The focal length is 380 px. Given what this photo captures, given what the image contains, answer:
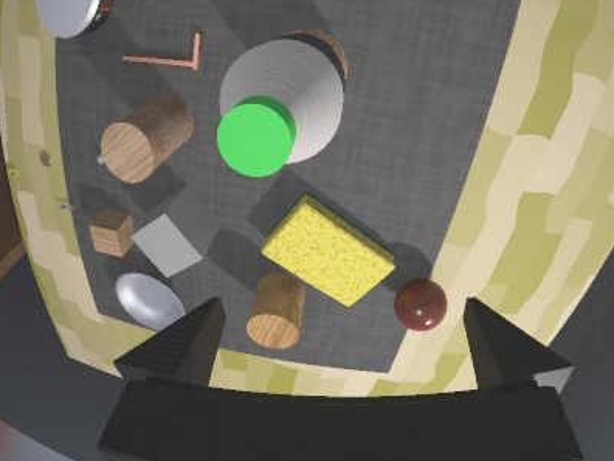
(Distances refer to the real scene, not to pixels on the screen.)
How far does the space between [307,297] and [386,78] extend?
25.2 centimetres

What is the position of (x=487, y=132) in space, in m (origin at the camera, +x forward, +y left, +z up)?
(0.298, -0.159, 0.085)

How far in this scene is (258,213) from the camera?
14.53 inches

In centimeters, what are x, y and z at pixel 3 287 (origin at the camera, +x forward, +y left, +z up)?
(160.0, 166.4, -37.2)

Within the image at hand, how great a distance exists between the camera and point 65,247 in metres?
0.44

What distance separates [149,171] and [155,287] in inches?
8.78

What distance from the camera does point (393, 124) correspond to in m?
0.30

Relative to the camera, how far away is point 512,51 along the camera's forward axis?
0.26 m

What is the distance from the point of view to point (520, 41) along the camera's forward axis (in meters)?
0.25

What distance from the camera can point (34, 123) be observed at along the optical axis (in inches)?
13.60

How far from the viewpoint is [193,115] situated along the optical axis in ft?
1.05

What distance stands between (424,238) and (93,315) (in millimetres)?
486

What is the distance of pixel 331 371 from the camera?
505 mm
